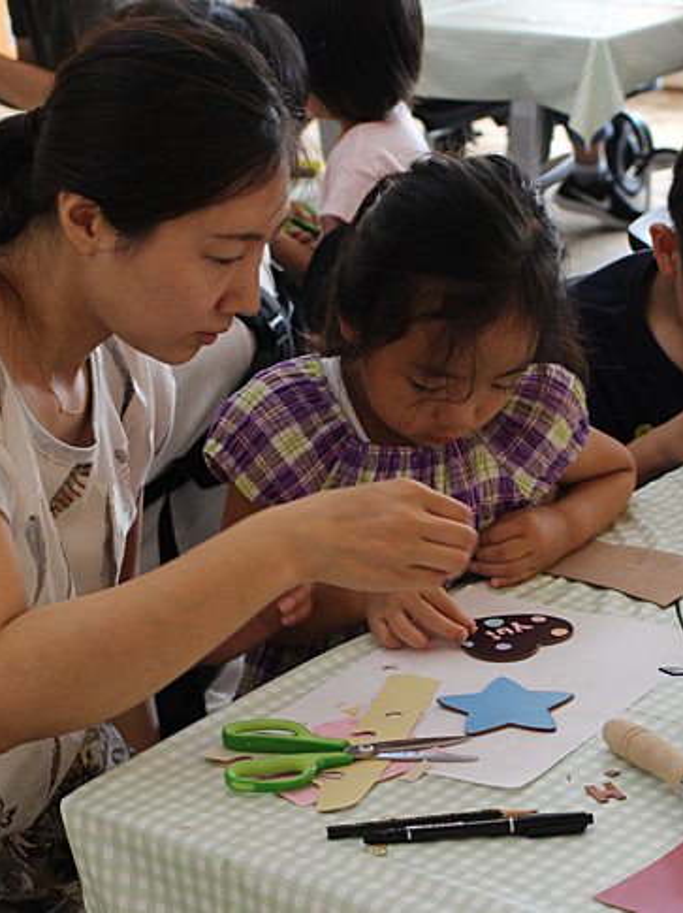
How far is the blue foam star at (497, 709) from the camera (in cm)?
99.5
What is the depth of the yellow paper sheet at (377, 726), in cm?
98.3
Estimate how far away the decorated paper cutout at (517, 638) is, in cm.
112.2
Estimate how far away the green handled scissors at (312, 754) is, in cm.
93.7
